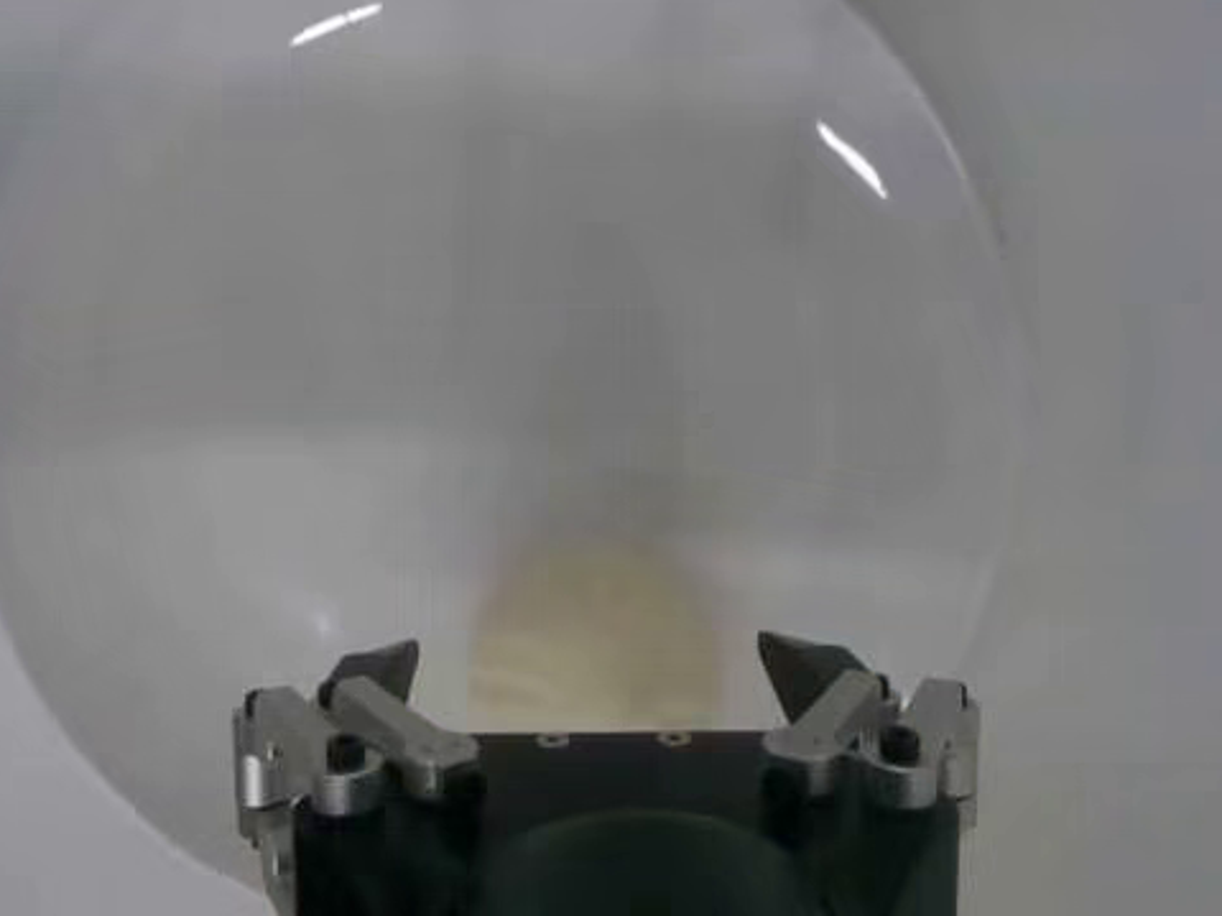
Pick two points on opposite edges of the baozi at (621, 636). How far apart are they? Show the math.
Physical span: about 7.8 cm
Edges: (475, 636), (715, 636)
Span in the image = 715 - 475 = 240 px
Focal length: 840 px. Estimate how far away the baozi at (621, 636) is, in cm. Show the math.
Distance from the camera = focal length * physical span / span in the image = 840 * 7.8 / 240 = 27.3 cm
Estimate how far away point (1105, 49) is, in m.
0.278
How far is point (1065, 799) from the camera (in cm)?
30.1
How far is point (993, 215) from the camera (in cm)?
27.7
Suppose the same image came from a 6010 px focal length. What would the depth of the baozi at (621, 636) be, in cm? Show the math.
Distance from the camera = focal length * physical span / span in the image = 6010 * 7.8 / 240 = 195.3 cm
